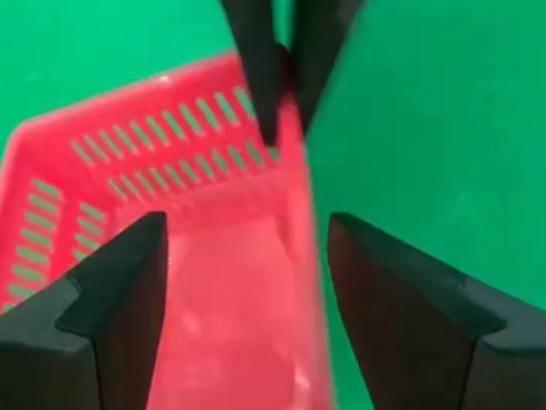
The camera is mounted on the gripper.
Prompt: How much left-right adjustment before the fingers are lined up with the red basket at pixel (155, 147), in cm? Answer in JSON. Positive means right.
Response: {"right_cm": -2.8}

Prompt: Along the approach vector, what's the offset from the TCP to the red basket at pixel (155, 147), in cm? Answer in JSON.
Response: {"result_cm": 8.7}

